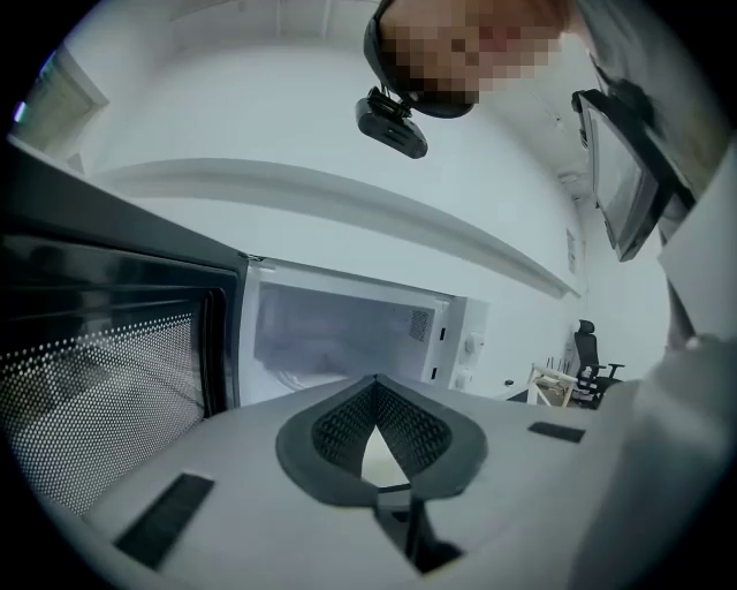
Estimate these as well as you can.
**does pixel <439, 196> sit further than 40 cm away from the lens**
yep

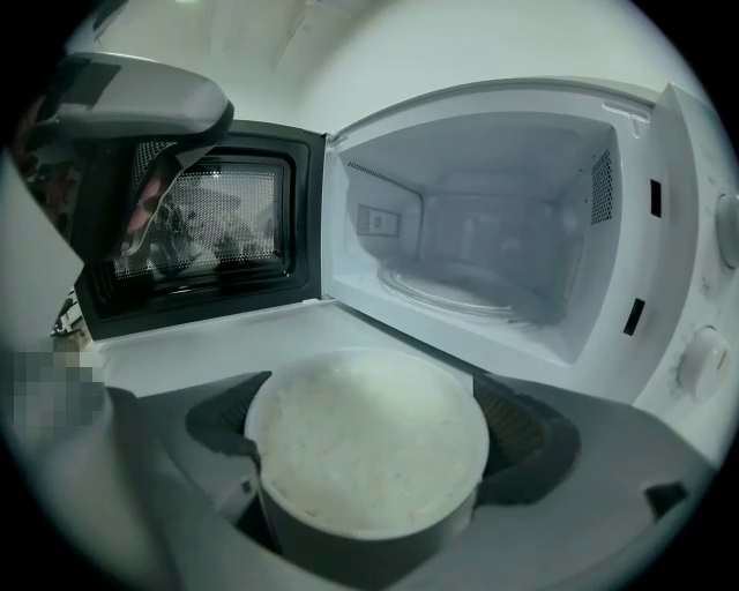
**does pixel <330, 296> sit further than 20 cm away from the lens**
yep

